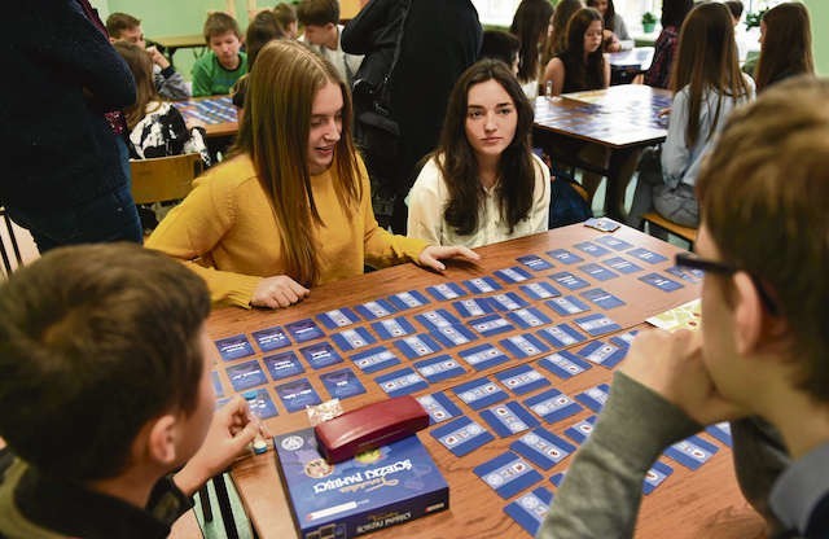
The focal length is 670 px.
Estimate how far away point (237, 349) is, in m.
1.641
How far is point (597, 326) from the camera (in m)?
1.733
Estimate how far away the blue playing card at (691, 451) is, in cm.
126.2
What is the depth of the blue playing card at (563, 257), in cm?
215.6
